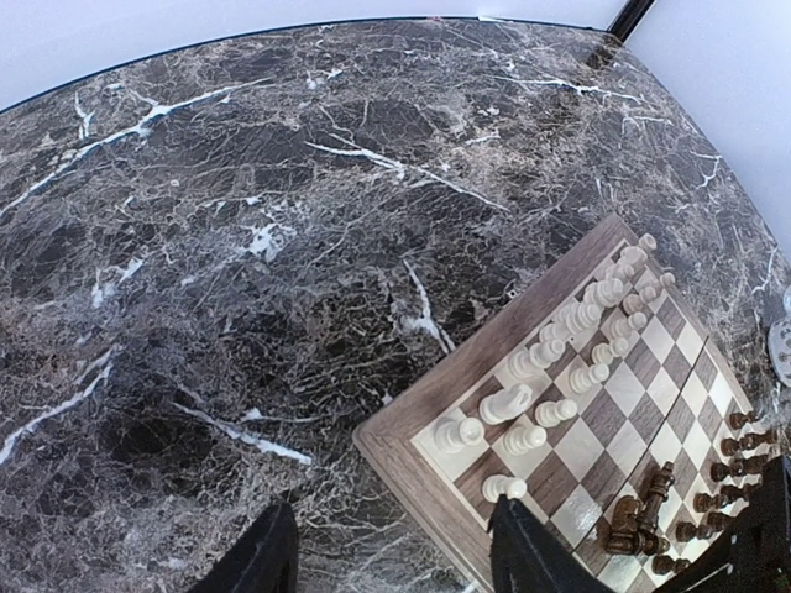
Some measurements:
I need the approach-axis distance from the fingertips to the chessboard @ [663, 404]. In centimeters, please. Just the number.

14.6

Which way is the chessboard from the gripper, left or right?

right

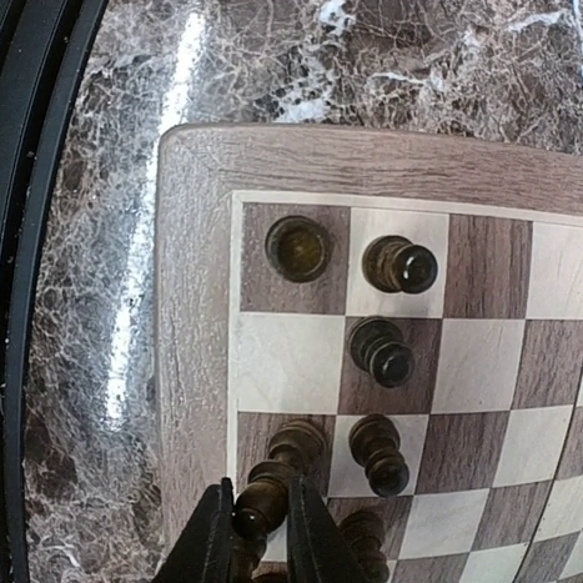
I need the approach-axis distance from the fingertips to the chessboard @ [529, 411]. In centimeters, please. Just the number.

2.8

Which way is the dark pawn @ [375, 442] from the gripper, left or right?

right

